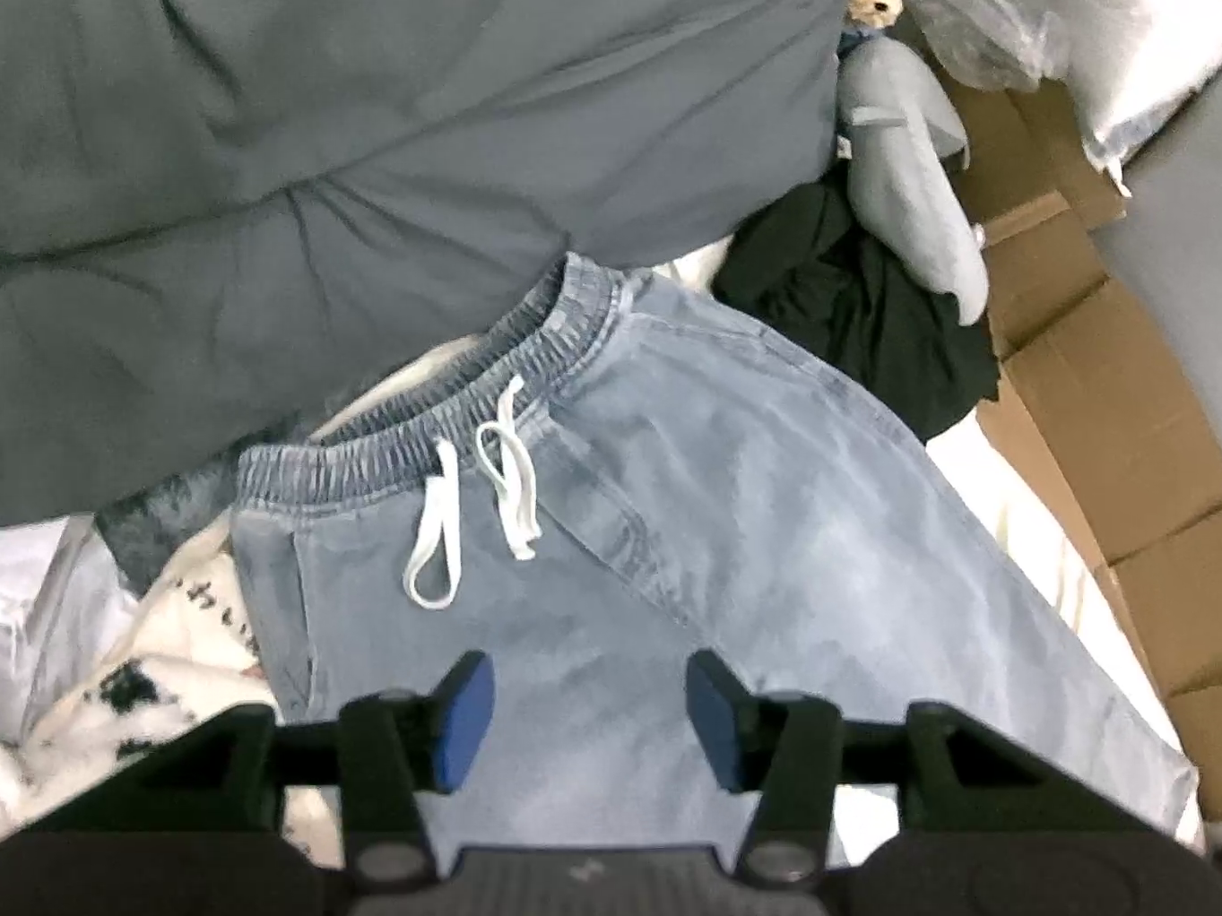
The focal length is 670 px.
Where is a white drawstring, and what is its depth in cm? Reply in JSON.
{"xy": [515, 482], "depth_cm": 44.3}
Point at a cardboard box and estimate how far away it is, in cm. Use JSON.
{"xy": [1098, 418], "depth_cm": 68.5}
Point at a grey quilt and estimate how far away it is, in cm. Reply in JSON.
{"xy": [212, 147], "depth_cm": 23.3}
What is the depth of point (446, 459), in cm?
42.4
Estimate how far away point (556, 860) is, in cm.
6.1
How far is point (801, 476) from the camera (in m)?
0.50
